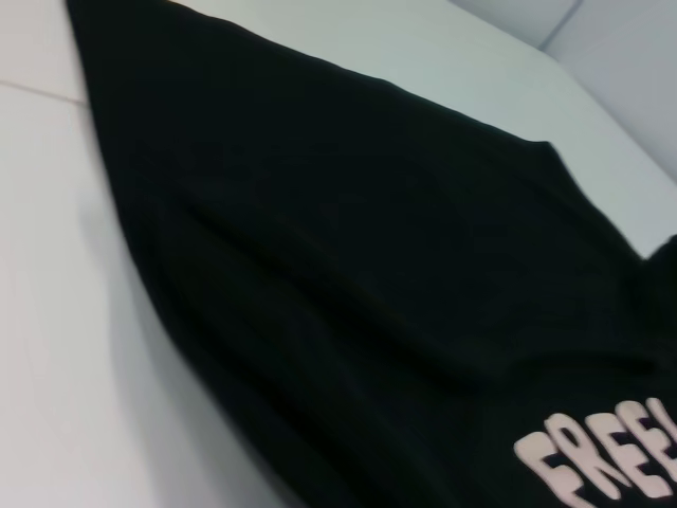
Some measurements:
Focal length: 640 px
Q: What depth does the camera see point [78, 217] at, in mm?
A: 278
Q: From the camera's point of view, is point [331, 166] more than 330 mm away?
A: yes
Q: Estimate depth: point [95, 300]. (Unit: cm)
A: 25.1
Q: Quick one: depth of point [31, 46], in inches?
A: 13.8
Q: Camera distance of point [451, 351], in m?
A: 0.328
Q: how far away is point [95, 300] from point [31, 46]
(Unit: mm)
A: 177
